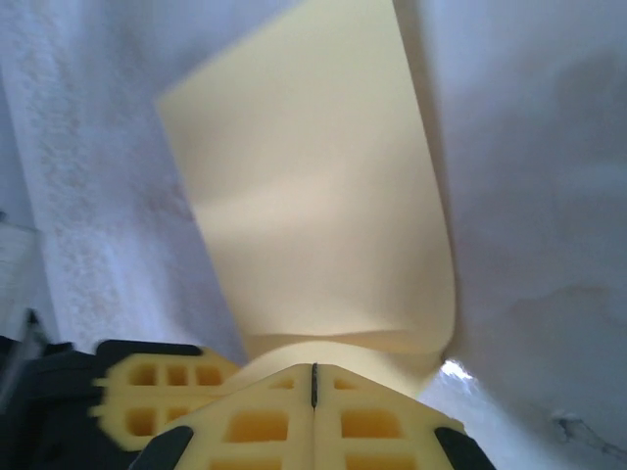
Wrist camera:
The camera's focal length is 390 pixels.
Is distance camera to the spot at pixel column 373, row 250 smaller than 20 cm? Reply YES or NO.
YES

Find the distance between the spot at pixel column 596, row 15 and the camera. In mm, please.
About 63 mm

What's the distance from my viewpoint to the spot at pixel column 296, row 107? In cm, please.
About 11.8 cm

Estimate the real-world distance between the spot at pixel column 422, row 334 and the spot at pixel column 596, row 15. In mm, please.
About 74 mm

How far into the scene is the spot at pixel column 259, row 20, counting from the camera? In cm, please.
About 12.4 cm

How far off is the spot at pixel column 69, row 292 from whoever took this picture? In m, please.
About 0.460 m

